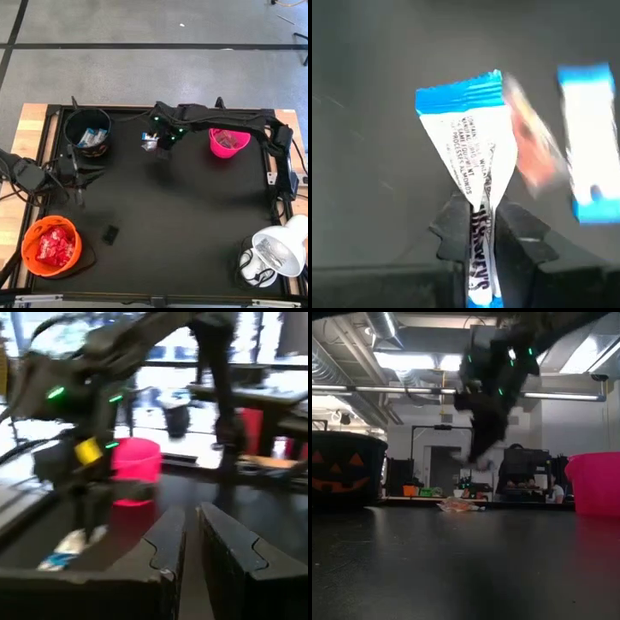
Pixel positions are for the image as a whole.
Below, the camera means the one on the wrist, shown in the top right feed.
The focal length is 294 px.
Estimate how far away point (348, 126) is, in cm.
20.0
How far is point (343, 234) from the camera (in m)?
0.198
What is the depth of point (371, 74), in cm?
20.1
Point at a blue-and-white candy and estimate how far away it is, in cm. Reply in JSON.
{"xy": [468, 143], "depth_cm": 10.4}
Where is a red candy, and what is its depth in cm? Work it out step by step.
Pixel: (536, 147)
Edge pixels: (504, 89), (551, 184)
Span in the image = √((551 − 504)² + (184 − 89)²) = 106 px
Actual span ≈ 6.9 cm
Depth = focal length × actual span / span in the image = 294 × 6.9 / 106 = 19.1 cm
